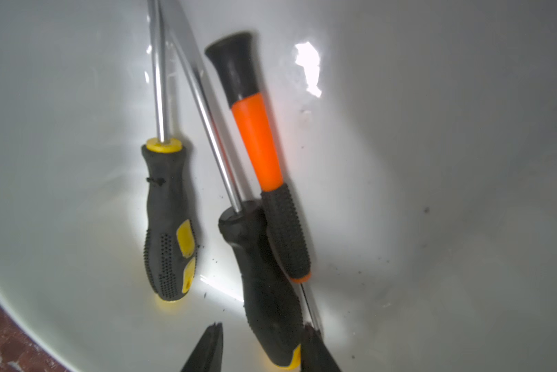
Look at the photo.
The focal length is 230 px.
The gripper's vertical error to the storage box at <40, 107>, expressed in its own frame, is eight centimetres up.
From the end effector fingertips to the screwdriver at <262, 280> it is two centimetres.
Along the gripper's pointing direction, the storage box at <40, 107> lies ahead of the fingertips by two centimetres.
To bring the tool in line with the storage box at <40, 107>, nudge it left.
